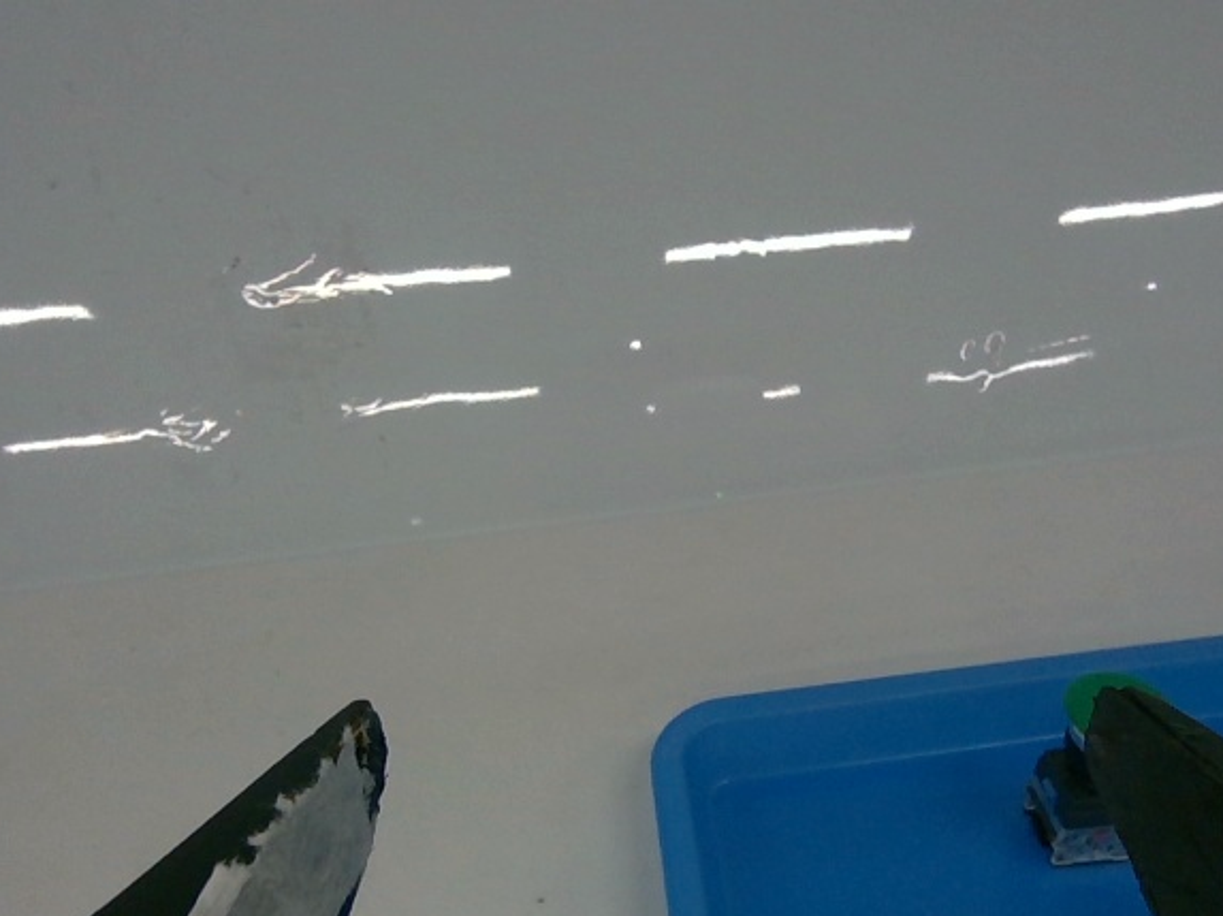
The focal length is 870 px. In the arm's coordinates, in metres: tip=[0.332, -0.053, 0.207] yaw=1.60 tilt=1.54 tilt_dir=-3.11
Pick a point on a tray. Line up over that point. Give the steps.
Tray: pixel (859, 874)
Where the gripper would land: below the picture
Offset right in the picture ~ 0.056 m
Offset up in the picture ~ 0.144 m
Picture right, in the arm's axes = (cos(yaw), sin(yaw)) = (cos(1.60), sin(1.60)) = (-0.029, 1.000)
Picture up, in the arm's axes = (-sin(yaw), cos(yaw)) = (-1.000, -0.029)
Move = offset right * picture right + offset up * picture up = 0.056 * (-0.029, 1.000) + 0.144 * (-1.000, -0.029) = (-0.146, 0.052) m
Goal = tip + move = (0.332, -0.053) + (-0.146, 0.052) = (0.186, -0.001) m
Distance to move = sqrt((-0.146)**2 + 0.052**2) = 0.155 m
Lined up before the move (within 0.02 m)? 0.155 >= 0.02, so no
